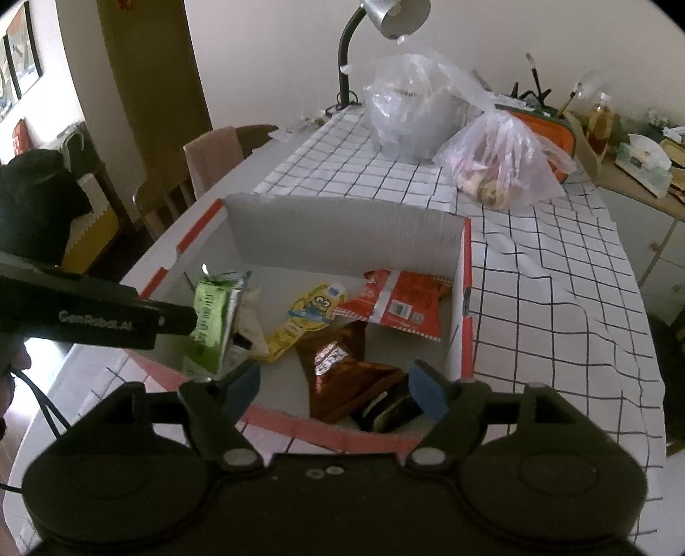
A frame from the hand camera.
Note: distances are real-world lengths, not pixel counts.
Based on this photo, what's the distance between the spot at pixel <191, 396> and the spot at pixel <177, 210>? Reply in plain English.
It's about 826 millimeters.
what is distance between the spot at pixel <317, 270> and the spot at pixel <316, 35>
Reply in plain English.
Roughly 834 millimeters.
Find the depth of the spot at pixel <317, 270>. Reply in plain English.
391 millimeters or so.
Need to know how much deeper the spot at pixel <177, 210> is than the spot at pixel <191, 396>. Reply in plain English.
Around 686 millimeters deeper.
